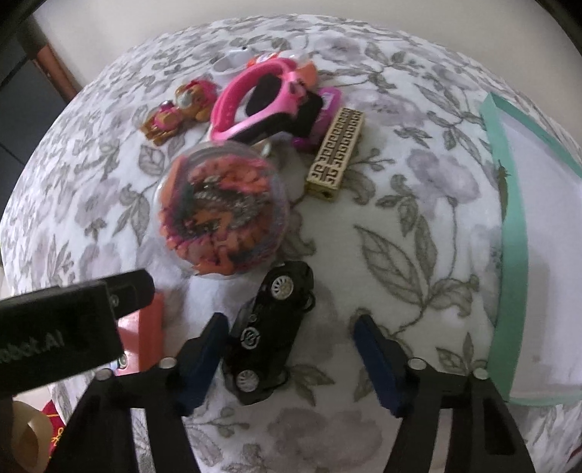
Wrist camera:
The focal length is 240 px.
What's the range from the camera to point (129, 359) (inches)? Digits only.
3.7
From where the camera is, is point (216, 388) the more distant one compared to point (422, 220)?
no
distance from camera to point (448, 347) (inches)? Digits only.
3.6
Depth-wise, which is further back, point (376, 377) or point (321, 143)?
point (321, 143)
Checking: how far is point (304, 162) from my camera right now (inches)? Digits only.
5.6
